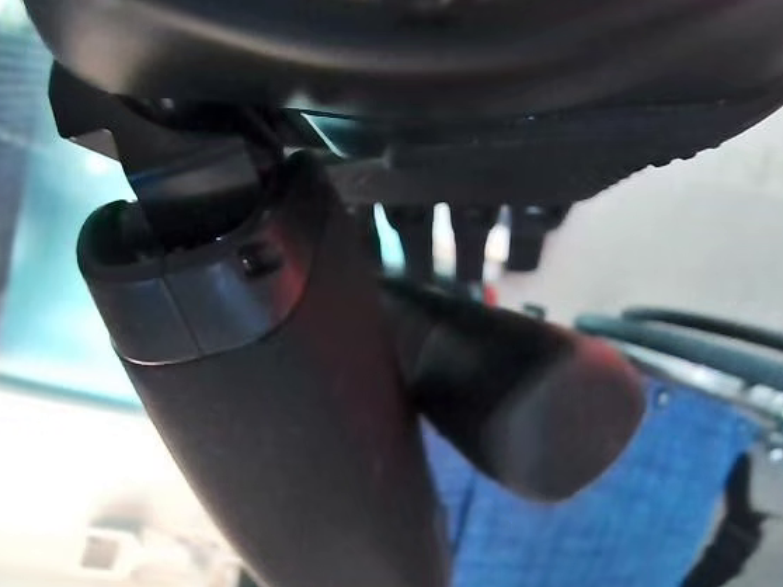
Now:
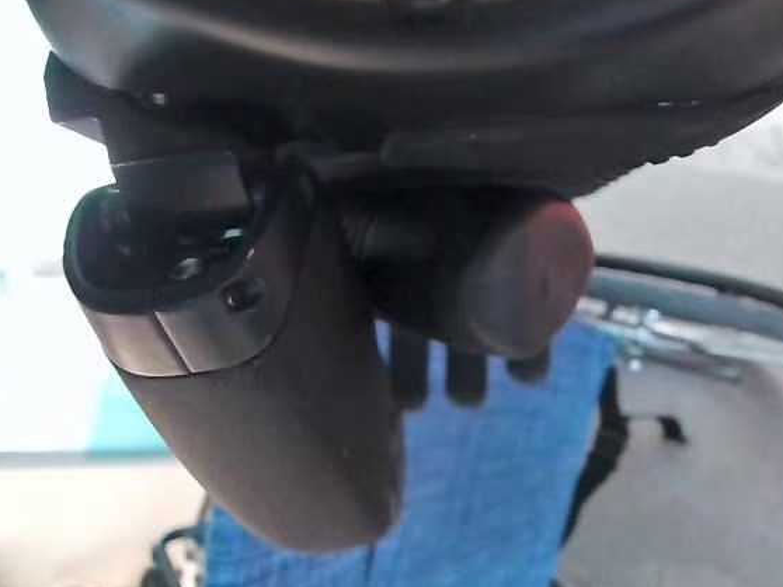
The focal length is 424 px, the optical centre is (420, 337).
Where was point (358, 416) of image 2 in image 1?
moved
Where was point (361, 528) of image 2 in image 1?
on the gripper
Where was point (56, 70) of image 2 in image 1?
on the gripper
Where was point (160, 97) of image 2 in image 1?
on the gripper
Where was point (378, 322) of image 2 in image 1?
moved
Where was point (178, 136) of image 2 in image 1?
on the gripper
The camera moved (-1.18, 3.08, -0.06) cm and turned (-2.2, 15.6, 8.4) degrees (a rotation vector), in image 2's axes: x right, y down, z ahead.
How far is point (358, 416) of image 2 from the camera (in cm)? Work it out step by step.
Match in image 1: it moved, so can't triangulate
Estimated depth ≈ 7.2 cm
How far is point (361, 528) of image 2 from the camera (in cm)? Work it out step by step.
Match in image 1: it moves with the camera, so can't triangulate
Estimated depth ≈ 8.0 cm
